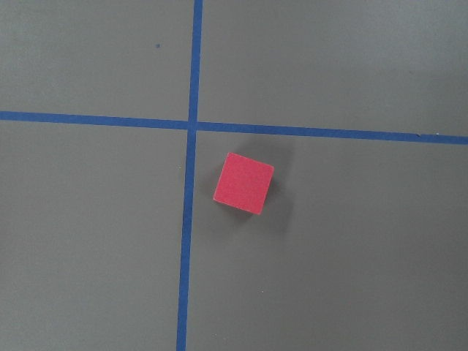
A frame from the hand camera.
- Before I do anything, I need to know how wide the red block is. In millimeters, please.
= 50
